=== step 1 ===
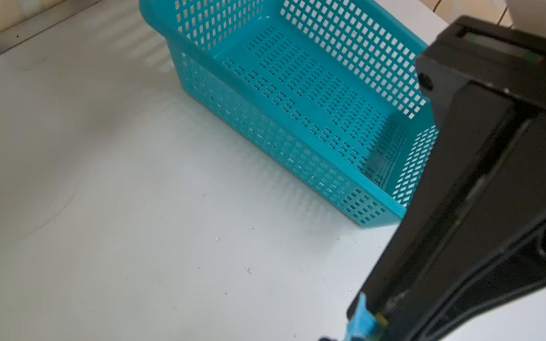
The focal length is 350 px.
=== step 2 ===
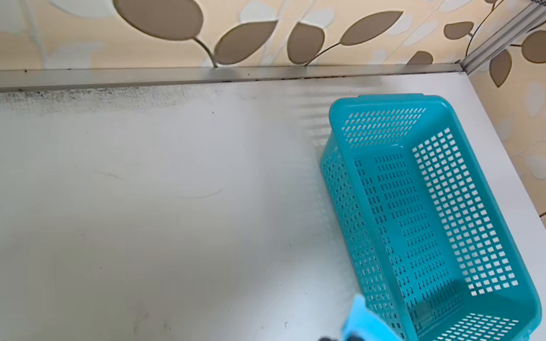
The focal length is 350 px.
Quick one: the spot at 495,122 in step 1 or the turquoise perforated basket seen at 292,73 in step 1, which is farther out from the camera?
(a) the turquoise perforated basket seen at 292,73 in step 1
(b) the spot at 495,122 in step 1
a
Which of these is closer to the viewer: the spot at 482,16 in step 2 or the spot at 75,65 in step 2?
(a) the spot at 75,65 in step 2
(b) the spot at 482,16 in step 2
a
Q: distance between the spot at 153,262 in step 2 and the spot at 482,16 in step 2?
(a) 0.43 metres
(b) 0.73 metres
b
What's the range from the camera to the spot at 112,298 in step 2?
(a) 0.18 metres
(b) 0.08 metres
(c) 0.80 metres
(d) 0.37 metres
d
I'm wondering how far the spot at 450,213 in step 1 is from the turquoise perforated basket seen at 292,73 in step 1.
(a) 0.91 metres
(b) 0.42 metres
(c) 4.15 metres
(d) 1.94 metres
b
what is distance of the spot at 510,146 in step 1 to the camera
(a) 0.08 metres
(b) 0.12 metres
a
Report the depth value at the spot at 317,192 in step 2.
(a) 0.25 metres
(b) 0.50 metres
b
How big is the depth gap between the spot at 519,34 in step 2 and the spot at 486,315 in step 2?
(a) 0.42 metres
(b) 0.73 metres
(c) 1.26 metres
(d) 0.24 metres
d
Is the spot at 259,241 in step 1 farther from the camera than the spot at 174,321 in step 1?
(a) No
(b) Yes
b
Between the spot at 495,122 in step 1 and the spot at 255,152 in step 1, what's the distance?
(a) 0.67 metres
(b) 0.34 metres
b
